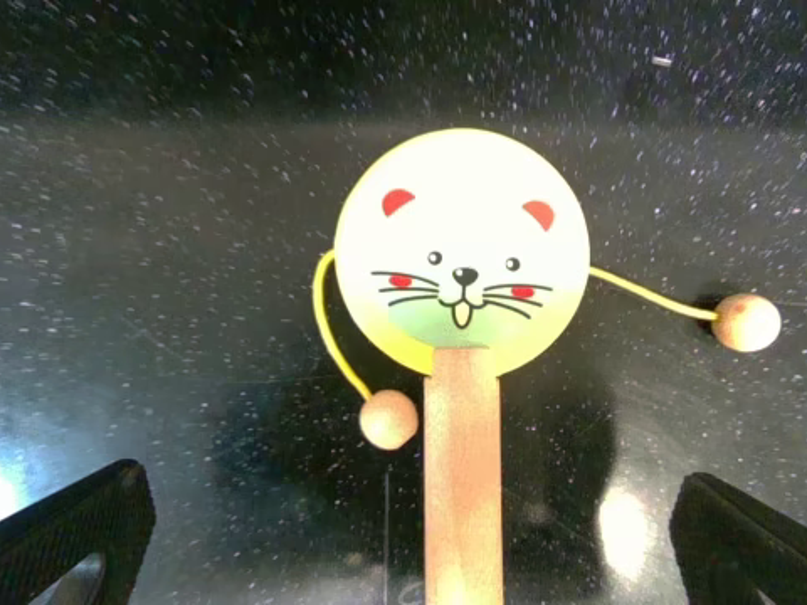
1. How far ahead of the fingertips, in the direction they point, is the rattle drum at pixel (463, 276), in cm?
Around 2.3 centimeters
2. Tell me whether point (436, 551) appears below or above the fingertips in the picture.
Below
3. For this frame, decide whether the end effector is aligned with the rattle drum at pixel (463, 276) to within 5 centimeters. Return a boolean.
True
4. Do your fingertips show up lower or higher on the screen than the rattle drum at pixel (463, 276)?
Lower
